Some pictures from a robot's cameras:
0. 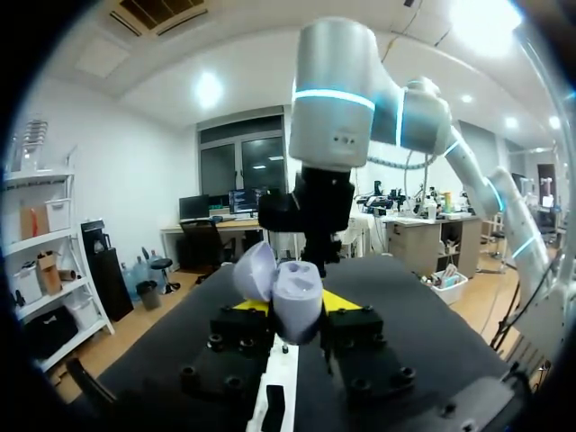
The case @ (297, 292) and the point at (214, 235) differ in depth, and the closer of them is the case @ (297, 292).
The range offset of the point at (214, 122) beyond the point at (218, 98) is 29.4 inches.
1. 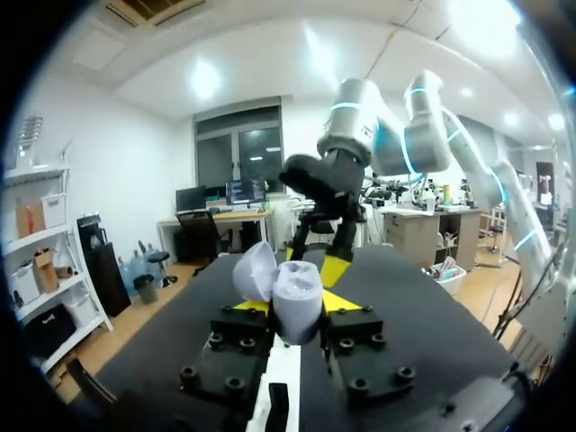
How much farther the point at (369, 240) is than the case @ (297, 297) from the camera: 83.9 inches.
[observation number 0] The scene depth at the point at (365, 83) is 5.7 inches.
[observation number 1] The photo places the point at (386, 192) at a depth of 64.7 inches.
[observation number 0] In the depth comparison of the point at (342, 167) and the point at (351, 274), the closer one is the point at (342, 167).
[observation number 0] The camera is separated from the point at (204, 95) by 76.3 inches.
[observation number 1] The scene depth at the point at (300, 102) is 103.3 inches.
